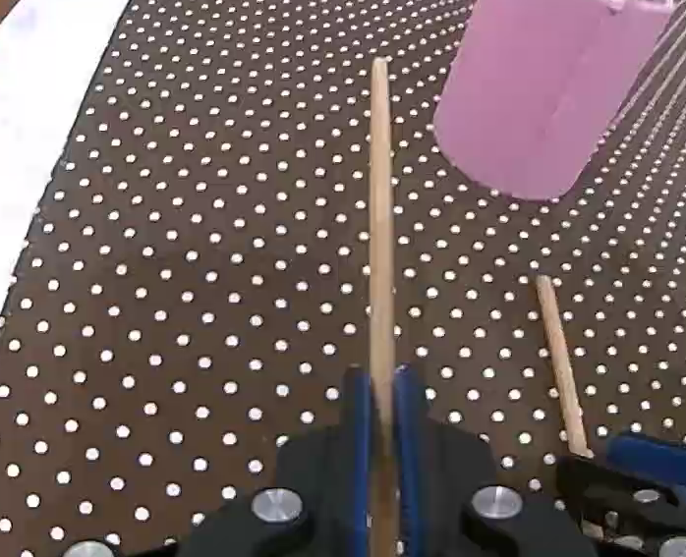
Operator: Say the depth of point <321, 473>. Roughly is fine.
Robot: Approx. 4in
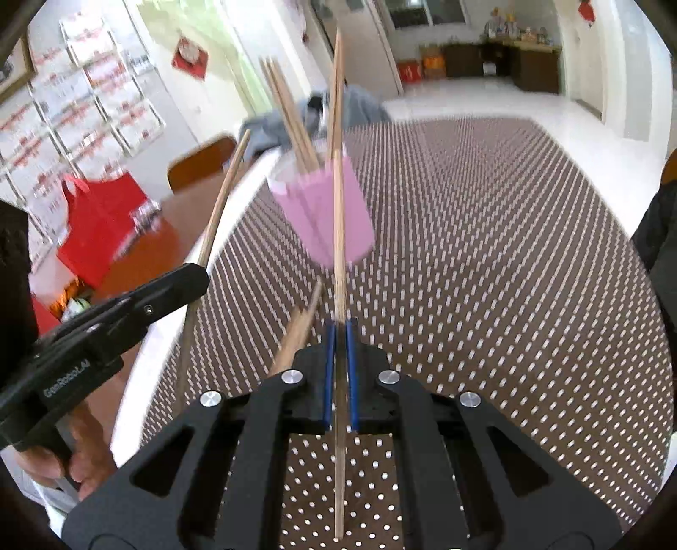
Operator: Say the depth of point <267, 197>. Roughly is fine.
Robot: Approx. 18in
